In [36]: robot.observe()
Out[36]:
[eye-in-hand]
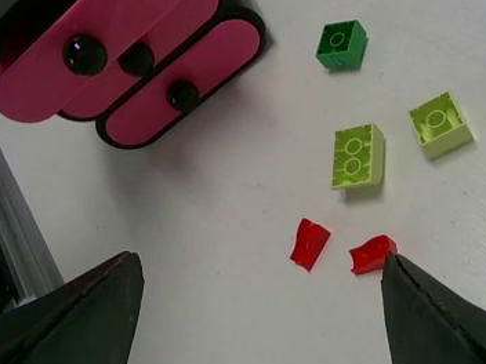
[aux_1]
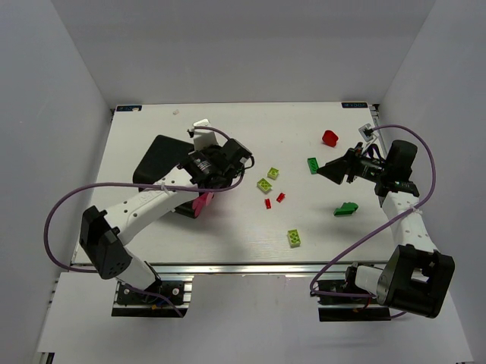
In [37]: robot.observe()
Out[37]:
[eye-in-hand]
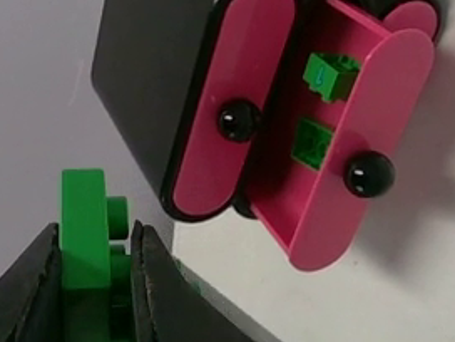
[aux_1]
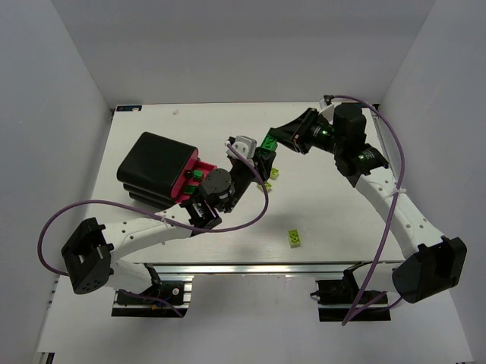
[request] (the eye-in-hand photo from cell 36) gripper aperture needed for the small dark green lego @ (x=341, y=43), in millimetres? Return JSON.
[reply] {"result_mm": 40}
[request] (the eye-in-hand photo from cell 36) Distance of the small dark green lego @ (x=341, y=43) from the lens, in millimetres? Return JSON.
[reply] {"result_mm": 437}
